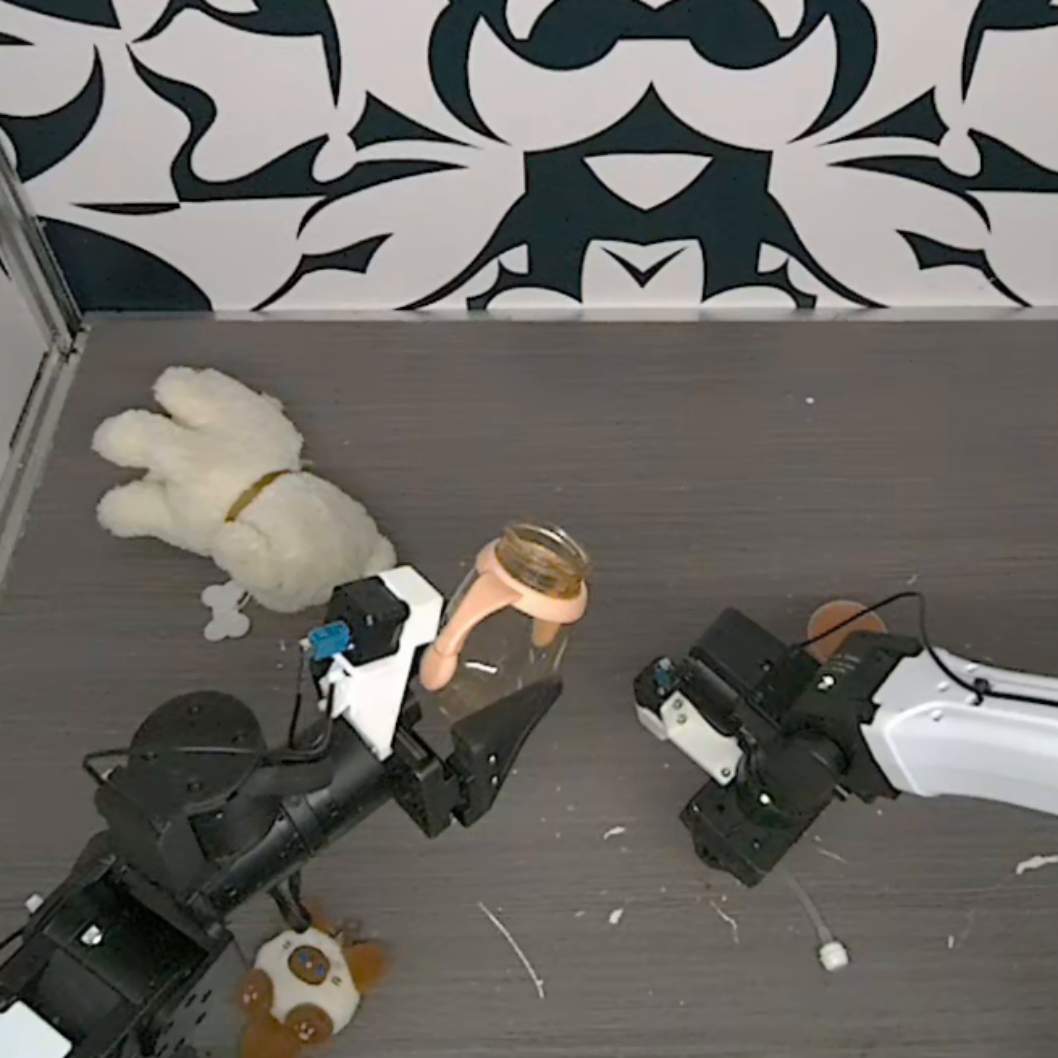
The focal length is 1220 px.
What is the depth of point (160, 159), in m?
1.127
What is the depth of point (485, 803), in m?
0.641
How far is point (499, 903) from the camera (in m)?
0.867
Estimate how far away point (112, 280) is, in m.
1.238
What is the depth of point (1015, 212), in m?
1.187
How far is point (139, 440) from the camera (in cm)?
98.6
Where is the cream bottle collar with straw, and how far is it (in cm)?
(832, 953), 83.5 cm
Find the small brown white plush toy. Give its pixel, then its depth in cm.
(307, 984), 80.5 cm
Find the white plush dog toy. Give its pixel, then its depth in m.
(225, 478), 0.980 m
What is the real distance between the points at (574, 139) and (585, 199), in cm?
6.8
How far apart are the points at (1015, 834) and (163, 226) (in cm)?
92.3
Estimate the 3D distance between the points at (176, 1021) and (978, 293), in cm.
101.3
